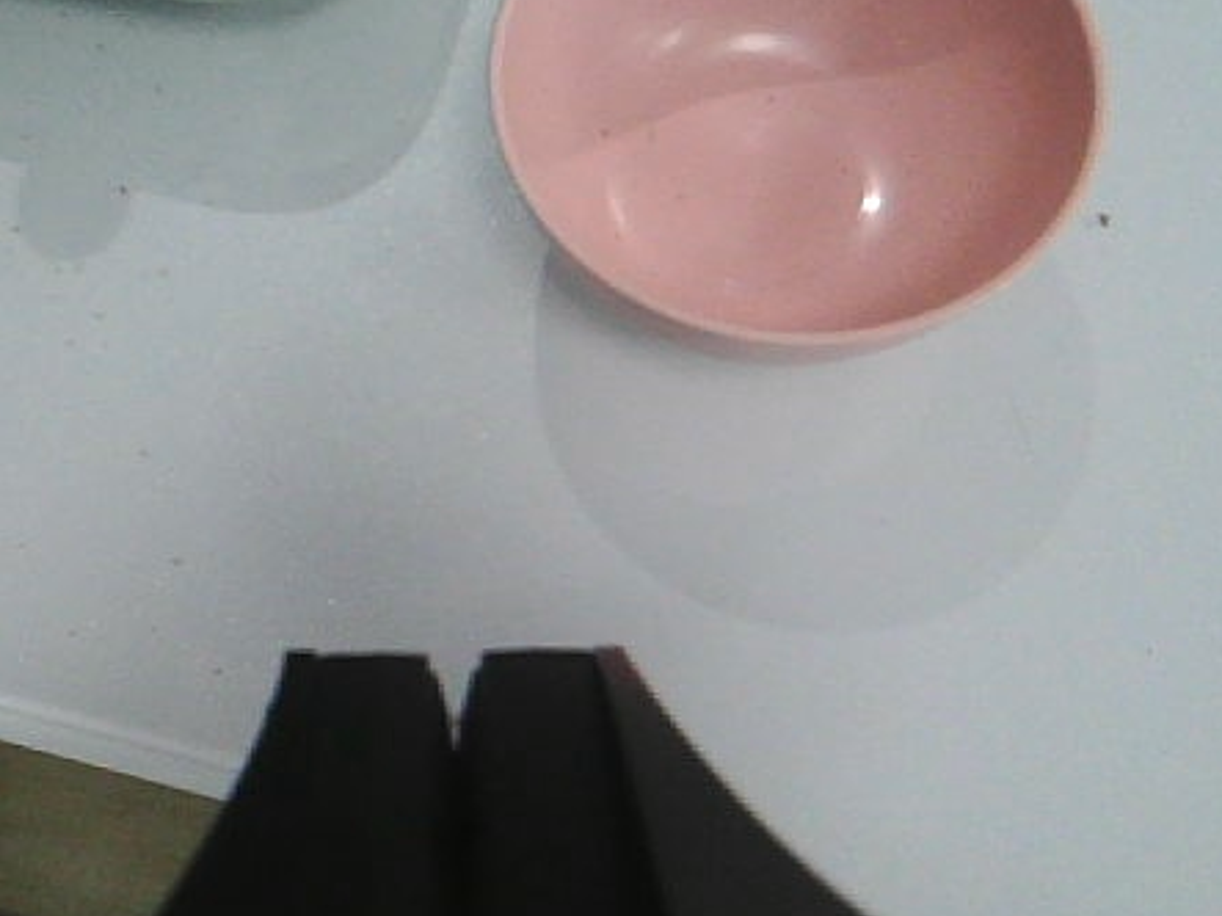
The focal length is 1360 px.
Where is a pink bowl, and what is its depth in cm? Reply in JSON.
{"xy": [798, 84], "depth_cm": 35.7}
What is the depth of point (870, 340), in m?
0.282
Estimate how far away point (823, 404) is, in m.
0.339
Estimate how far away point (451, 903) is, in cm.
8.4
